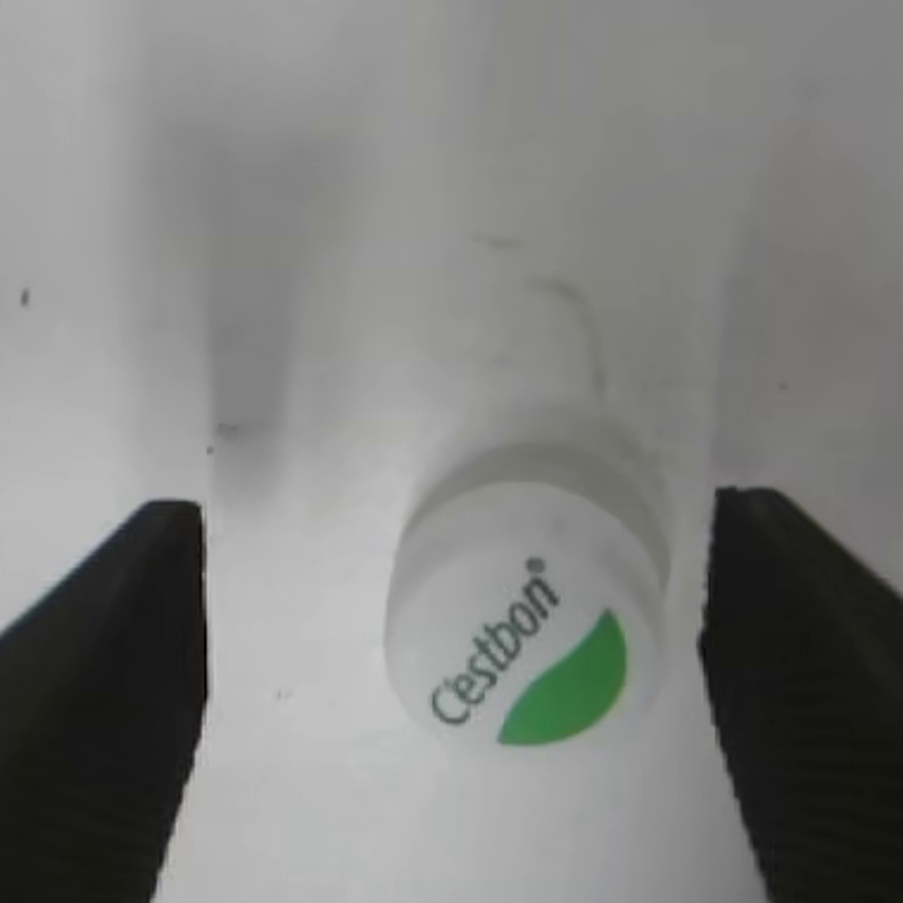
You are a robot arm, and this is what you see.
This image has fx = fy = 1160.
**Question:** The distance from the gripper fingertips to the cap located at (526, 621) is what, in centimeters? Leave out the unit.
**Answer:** 0.8

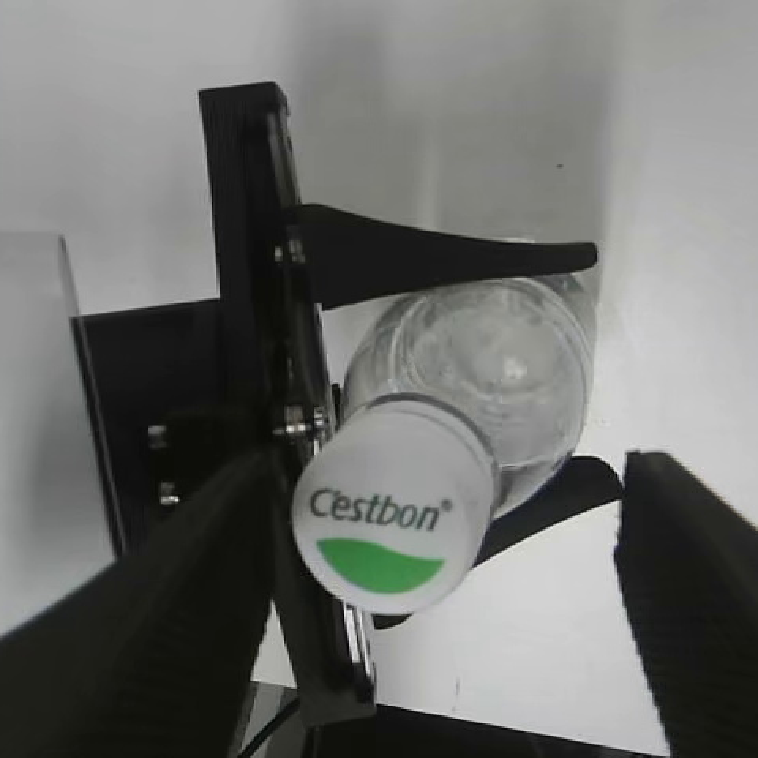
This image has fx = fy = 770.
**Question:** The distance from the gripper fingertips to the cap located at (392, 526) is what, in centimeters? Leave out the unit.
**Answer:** 0.9

